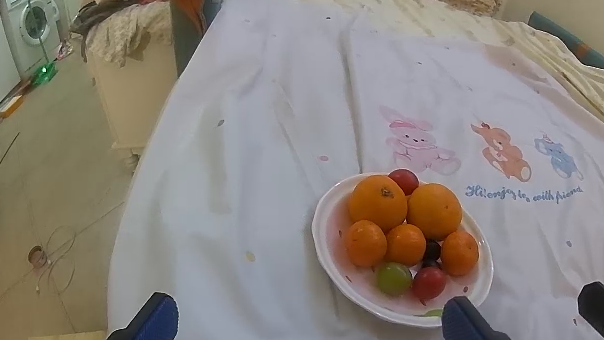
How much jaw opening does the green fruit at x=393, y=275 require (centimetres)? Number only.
3.3
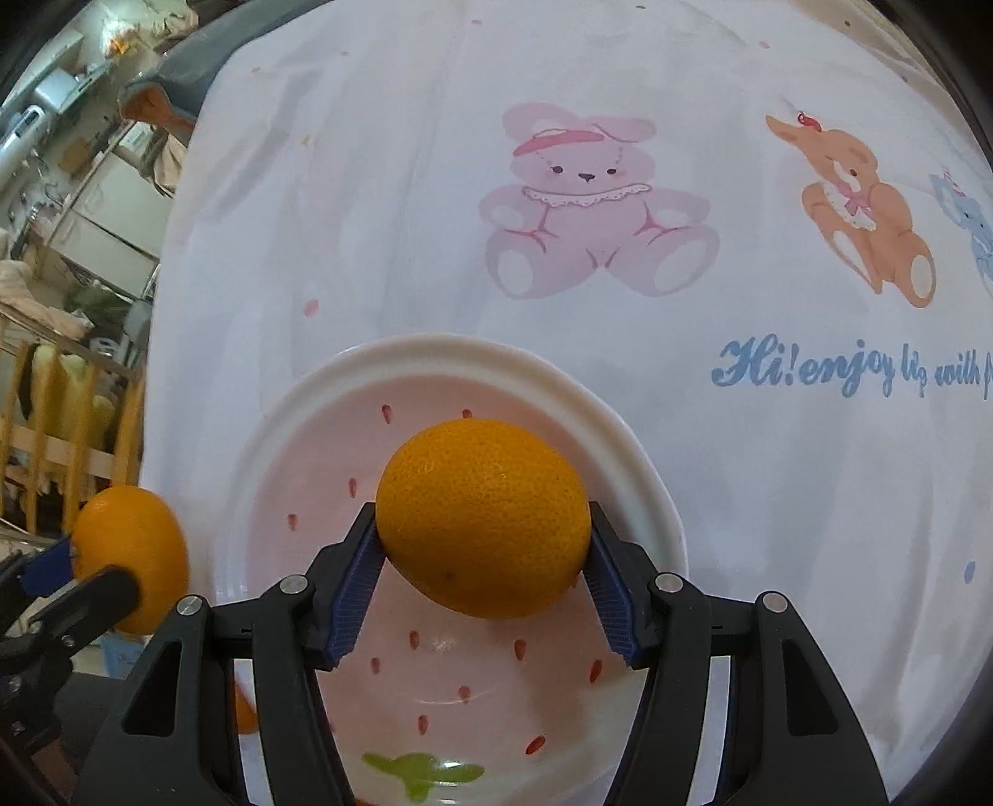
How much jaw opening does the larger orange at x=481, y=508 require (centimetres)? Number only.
5.9
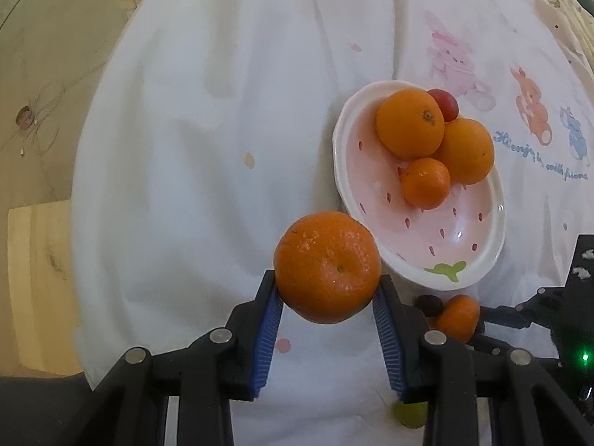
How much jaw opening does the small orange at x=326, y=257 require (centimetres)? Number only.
4.1
